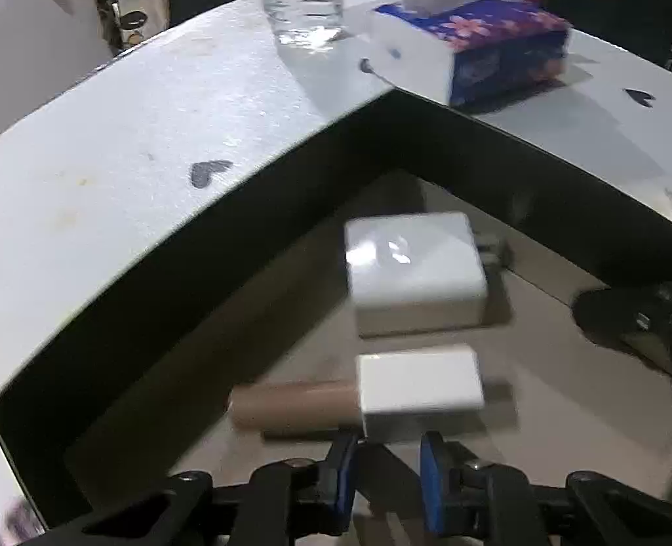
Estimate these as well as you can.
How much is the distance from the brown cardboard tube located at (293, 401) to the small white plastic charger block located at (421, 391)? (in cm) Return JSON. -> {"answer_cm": 4.4}
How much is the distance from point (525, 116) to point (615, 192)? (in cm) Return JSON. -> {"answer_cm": 16.8}
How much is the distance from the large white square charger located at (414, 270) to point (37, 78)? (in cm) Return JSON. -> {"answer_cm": 98.7}
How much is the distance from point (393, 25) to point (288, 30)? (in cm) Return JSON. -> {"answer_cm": 12.2}
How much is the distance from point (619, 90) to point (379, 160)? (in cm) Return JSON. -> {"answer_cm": 24.6}
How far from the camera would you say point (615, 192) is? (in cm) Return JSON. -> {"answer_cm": 14.8}
